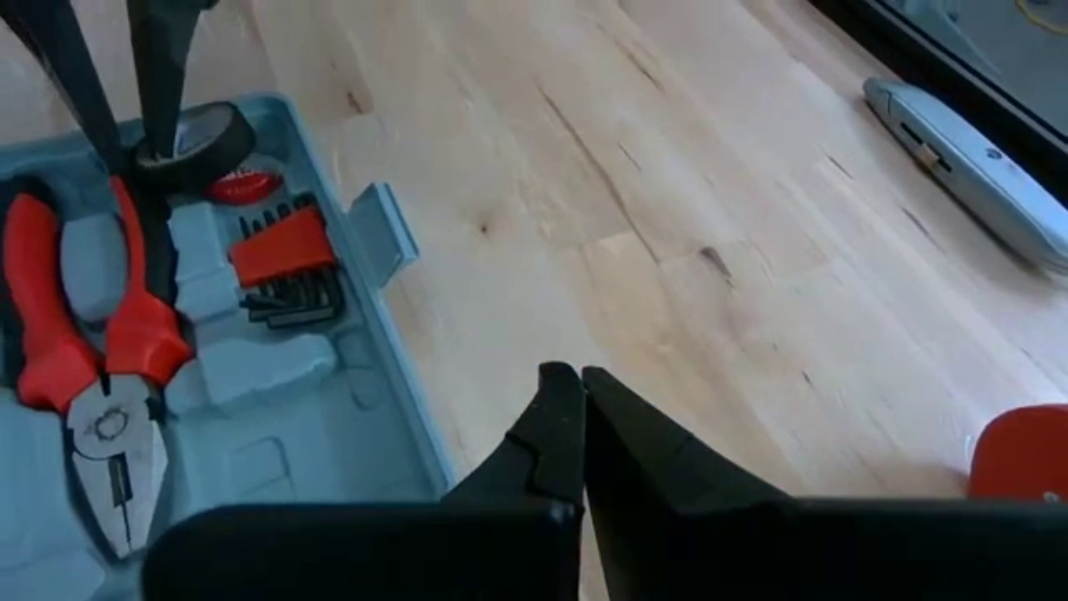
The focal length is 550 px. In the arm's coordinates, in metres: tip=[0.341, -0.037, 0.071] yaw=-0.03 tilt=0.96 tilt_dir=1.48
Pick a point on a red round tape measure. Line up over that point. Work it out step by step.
Red round tape measure: pixel (1022, 449)
Spot straight below the gripper: (544, 501)
Gap right in the image: about 0.151 m
Gap up in the image: about 0.013 m
Image right, in the arm's axes = (cos(yaw), sin(yaw)) = (cos(-0.03), sin(-0.03)) = (1.000, -0.030)
Image up, in the arm's axes = (-sin(yaw), cos(yaw)) = (0.030, 1.000)
Move = gap right * image right + gap up * image up = 0.151 * (1.000, -0.030) + 0.013 * (0.030, 1.000) = (0.151, 0.008) m
New position = tip + move = (0.341, -0.037) + (0.151, 0.008) = (0.492, -0.029) m
Length of the move = sqrt(0.151^2 + 0.008^2) = 0.151 m
Already lined up (within 0.02 m)? 0.151 >= 0.02, so no
